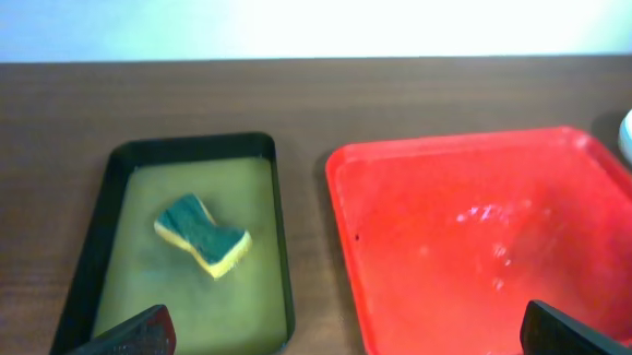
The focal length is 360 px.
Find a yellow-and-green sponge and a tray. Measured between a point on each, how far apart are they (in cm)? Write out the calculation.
Yellow-and-green sponge: at (216, 245), depth ≈ 34.9 cm
Tray: at (498, 220), depth ≈ 43.7 cm
Difference across the image ≈ 31.5 cm
Depth difference = 43.7 - 34.9 = 8.8 cm
Straight-line distance = √(difference across the image² + depth difference²) = √(31.5² + 8.8²) = 32.7 cm
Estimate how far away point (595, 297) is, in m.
0.381
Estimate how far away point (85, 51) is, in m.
0.558
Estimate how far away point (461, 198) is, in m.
0.454
